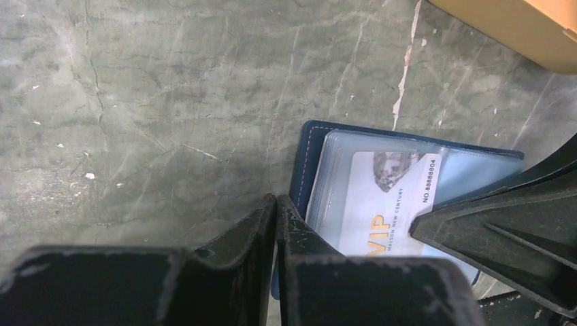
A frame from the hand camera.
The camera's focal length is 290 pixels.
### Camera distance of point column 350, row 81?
Estimated at 15.0 cm.

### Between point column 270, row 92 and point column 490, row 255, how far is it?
Approximately 14.5 cm.

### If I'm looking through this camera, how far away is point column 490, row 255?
I'd say 15.7 cm.

